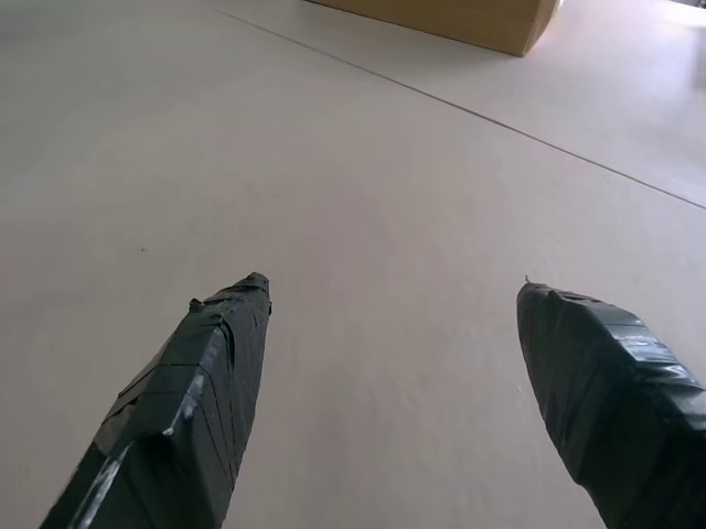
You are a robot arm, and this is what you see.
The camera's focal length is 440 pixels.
### Hey, which is nearer the camera, the point at x=346, y=230 or the point at x=435, y=389? Answer in a sentence.
Of the point at x=346, y=230 and the point at x=435, y=389, the camera is closer to the point at x=435, y=389.

### For the point at x=354, y=201 and the point at x=513, y=120, whose distance to the camera is larger? Answer in a sentence.
Ranking the point at x=354, y=201 and the point at x=513, y=120 by depth, the farther comes out as the point at x=513, y=120.

### Give me the depth of the point at x=156, y=244. Give it in m. Answer in a sentence.
The point at x=156, y=244 has a depth from the camera of 0.191 m.

